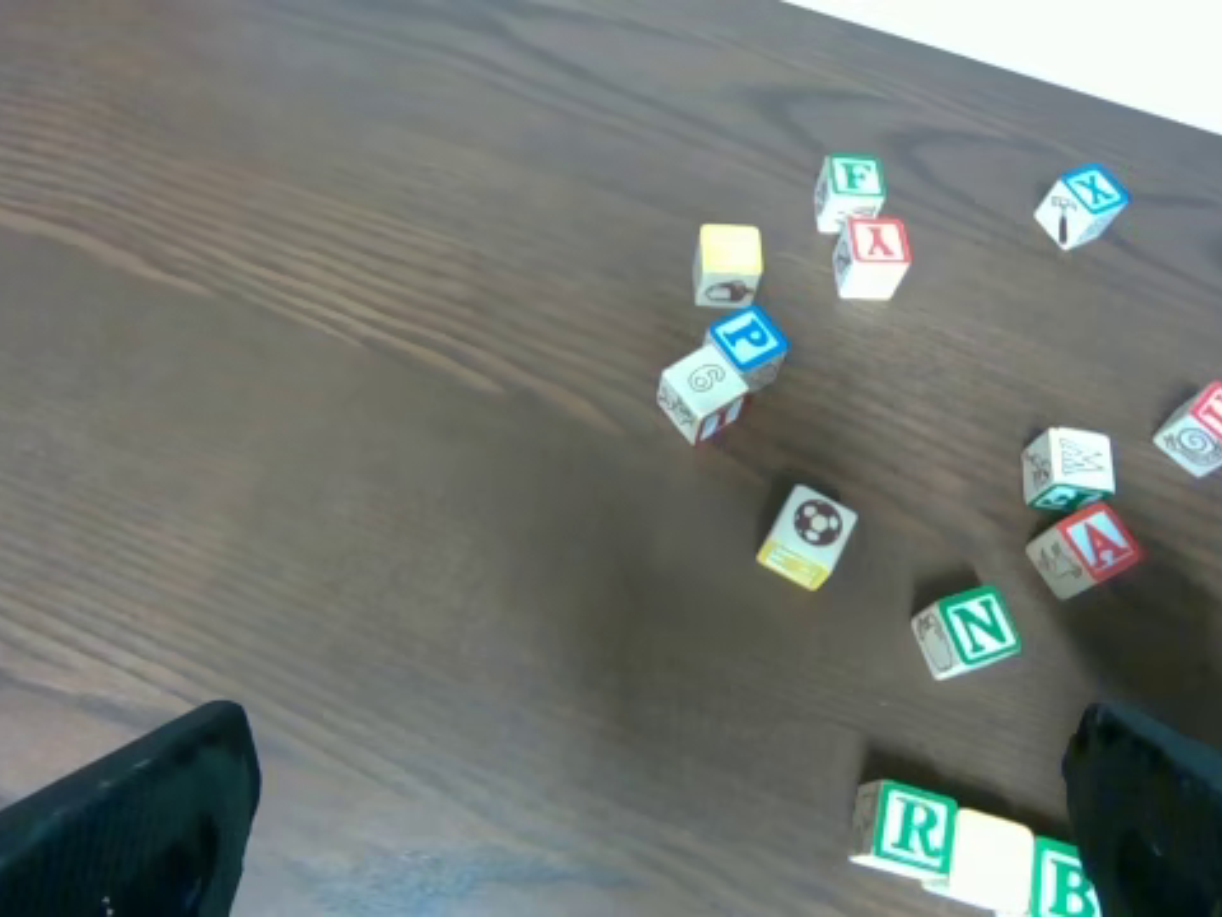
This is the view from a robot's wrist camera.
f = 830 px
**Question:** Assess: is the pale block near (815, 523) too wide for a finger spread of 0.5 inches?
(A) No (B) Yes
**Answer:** B

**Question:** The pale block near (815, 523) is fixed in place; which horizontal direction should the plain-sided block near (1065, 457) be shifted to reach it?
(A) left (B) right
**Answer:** A

